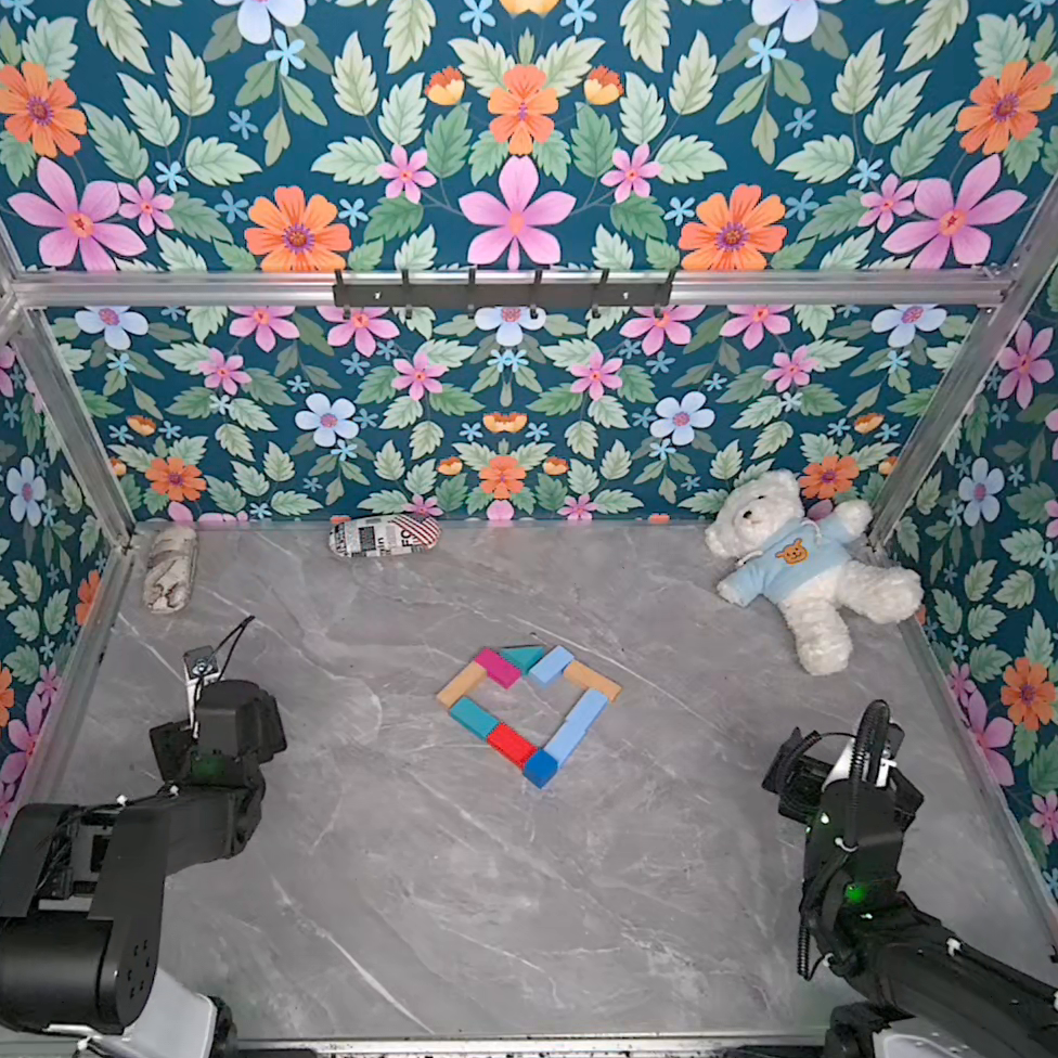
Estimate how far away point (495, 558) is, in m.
1.190
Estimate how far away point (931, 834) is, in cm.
91.1
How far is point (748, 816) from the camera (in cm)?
92.7
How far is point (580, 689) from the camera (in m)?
1.032
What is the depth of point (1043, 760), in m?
0.935
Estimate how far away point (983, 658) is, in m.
1.036
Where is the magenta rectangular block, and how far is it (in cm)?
(499, 669), 105.0 cm
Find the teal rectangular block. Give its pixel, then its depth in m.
(468, 711), 1.017 m
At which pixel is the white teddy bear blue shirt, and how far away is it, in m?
(791, 554), 1.071 m
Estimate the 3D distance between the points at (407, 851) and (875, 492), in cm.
89.1
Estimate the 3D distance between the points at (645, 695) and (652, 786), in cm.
12.8
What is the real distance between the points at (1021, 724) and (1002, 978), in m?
0.551
